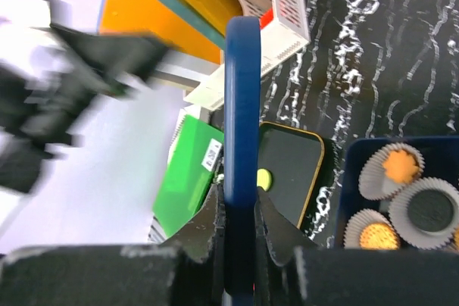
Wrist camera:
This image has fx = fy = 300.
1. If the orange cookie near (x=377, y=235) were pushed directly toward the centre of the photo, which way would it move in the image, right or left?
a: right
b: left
b
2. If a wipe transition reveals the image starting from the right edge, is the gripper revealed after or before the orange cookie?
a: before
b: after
b
